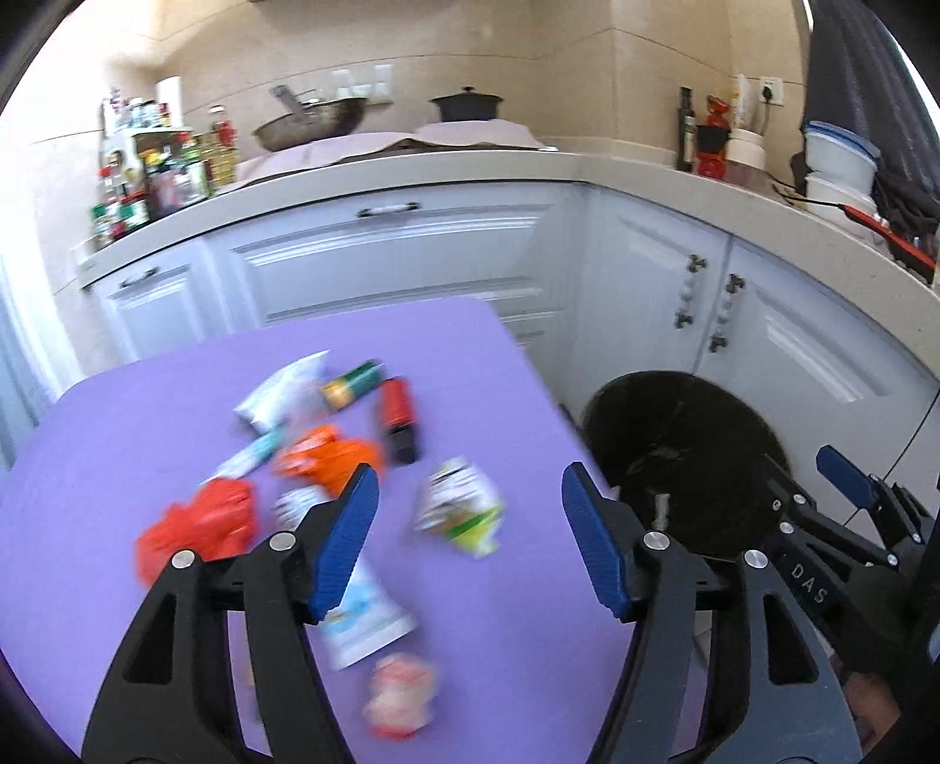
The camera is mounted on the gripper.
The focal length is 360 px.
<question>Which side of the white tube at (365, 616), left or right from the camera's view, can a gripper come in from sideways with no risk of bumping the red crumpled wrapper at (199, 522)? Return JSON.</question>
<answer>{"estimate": "right"}</answer>
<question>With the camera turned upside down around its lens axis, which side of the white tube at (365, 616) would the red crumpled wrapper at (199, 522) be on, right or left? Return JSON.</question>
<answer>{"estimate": "right"}</answer>
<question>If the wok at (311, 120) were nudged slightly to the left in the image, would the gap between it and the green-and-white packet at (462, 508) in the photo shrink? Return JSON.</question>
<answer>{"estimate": "no"}</answer>
